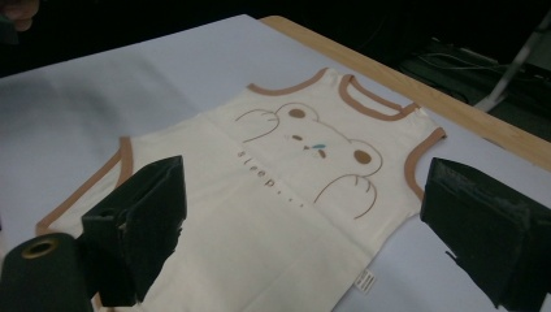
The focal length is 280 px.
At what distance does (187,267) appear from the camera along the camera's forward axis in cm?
24.0

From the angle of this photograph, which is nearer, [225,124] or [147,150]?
[147,150]

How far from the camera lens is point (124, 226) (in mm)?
60

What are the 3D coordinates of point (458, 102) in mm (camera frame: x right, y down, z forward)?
(304, -89, 466)

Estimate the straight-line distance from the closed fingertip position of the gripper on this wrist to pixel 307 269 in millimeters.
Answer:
160

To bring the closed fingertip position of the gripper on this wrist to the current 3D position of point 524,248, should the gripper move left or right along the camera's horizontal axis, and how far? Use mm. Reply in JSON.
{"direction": "right", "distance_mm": 43}

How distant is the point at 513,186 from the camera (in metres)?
0.317

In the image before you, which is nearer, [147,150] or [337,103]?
[147,150]

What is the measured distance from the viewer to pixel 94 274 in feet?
0.205

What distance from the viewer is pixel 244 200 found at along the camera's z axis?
289 millimetres

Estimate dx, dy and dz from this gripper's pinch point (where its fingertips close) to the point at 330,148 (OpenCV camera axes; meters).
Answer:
(0.059, -0.015, 0.234)

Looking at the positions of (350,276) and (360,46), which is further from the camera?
(360,46)

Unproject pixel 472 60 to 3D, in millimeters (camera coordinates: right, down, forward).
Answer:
(1297, -626, 1842)

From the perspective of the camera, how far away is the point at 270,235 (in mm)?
263

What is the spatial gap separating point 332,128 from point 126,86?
0.317 meters

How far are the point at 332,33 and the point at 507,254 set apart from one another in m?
1.422

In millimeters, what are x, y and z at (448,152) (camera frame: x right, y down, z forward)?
(217, -4, 351)

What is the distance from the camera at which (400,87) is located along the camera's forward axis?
1.606ft

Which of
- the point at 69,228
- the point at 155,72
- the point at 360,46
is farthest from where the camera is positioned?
the point at 360,46

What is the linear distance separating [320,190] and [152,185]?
0.243 metres

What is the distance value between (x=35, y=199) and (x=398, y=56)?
1.977 meters

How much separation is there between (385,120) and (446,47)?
2025mm

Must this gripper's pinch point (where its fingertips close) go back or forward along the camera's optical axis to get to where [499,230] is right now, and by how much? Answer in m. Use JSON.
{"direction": "back", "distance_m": 0.049}

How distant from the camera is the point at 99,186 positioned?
29.7cm

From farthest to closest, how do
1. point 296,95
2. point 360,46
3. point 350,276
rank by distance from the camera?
point 360,46 > point 296,95 > point 350,276

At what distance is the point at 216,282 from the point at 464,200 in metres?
0.208

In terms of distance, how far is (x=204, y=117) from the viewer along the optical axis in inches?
15.01
